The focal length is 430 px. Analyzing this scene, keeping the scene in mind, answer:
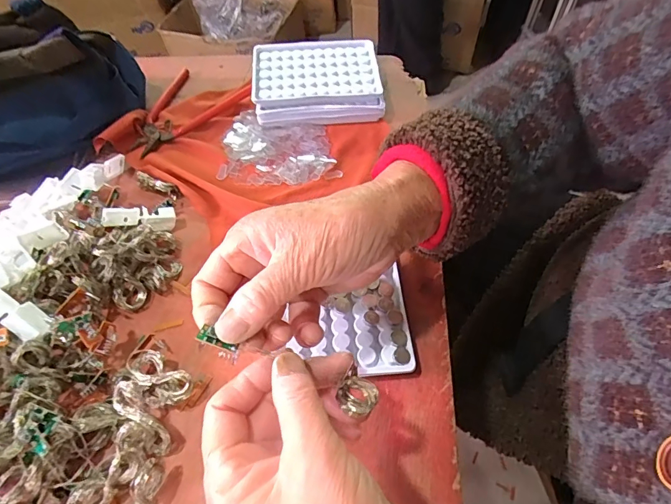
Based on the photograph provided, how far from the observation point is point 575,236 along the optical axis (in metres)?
0.377

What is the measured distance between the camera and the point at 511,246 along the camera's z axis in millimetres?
451

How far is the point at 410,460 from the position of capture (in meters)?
0.256

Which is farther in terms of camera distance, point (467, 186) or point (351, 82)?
point (351, 82)

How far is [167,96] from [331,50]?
0.633 feet

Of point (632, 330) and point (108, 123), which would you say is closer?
point (632, 330)

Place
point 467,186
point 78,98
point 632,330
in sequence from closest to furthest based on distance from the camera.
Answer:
point 632,330 → point 467,186 → point 78,98

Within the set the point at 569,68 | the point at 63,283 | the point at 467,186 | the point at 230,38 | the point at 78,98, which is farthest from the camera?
the point at 230,38

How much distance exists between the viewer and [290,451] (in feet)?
0.584

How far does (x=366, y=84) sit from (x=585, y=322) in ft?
1.020

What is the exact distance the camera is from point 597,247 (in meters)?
0.262

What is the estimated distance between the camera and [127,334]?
0.316m

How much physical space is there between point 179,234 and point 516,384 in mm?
321

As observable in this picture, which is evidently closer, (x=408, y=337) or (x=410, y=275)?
(x=408, y=337)

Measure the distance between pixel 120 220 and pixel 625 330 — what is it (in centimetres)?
35.5

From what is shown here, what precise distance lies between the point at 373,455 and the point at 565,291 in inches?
7.79

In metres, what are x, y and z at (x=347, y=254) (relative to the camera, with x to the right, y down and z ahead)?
(0.006, 0.001, 0.221)

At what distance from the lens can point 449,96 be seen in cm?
131.1

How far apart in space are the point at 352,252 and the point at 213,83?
39.4 cm

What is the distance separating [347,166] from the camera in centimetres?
41.0

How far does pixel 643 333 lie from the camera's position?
0.624ft

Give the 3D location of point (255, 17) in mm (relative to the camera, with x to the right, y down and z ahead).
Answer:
(-253, -736, 1341)

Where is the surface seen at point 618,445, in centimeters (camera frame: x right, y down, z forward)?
(13.2, 9.0, 19.9)
